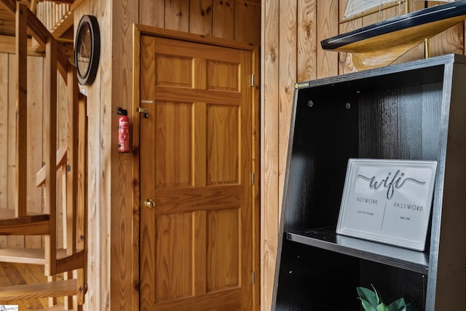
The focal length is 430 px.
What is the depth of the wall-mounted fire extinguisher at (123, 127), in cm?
284.2
